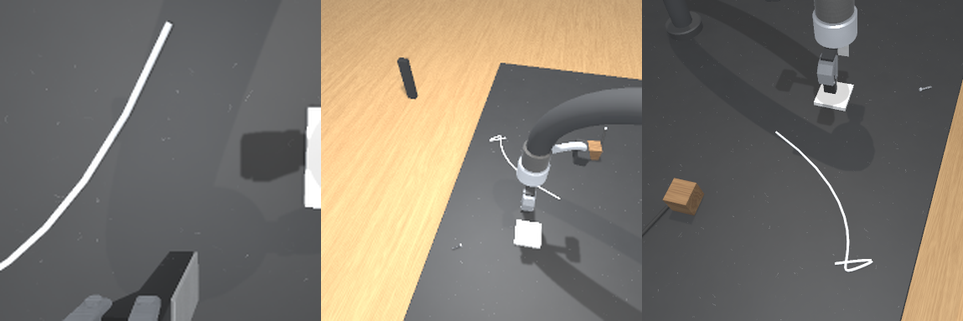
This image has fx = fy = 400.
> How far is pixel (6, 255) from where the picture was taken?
roughly 31.5 cm
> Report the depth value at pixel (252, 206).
roughly 26.4 cm
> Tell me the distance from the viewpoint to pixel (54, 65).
roughly 27.5 cm
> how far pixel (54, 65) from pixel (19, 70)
roughly 2.2 cm
